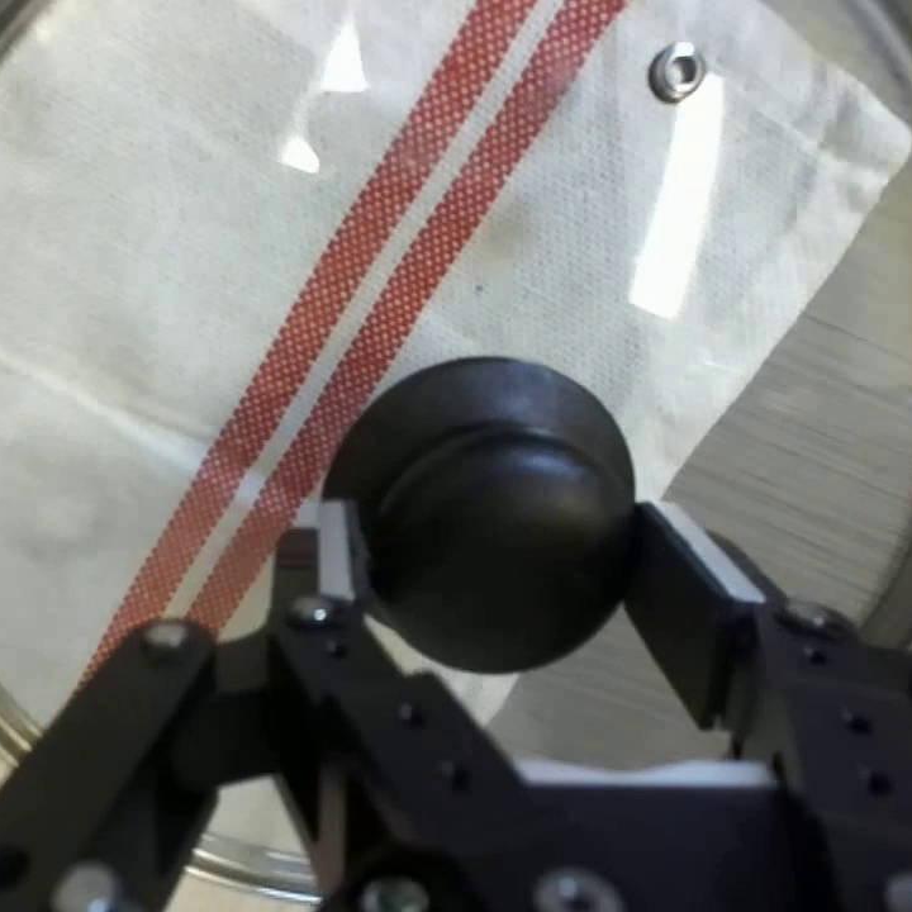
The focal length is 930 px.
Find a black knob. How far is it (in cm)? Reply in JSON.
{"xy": [504, 545], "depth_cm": 15.3}
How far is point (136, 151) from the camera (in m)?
0.189
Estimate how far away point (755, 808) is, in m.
0.093
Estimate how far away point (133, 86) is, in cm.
18.4
